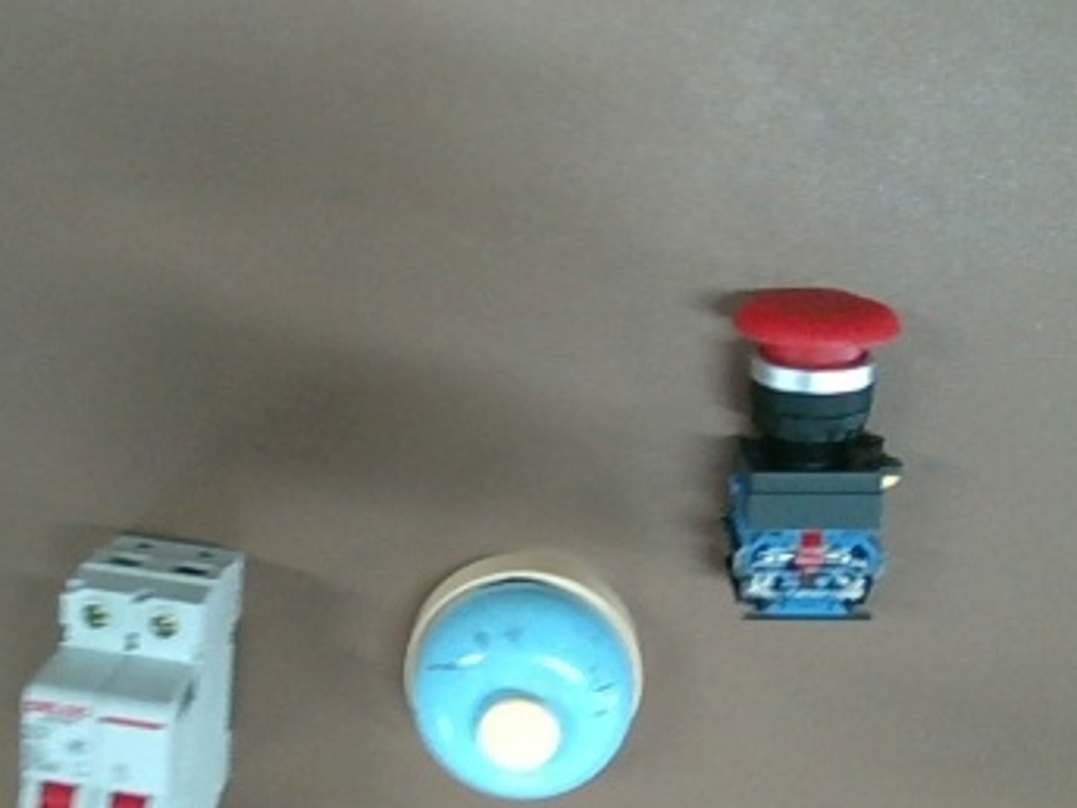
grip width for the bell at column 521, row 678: 62 millimeters
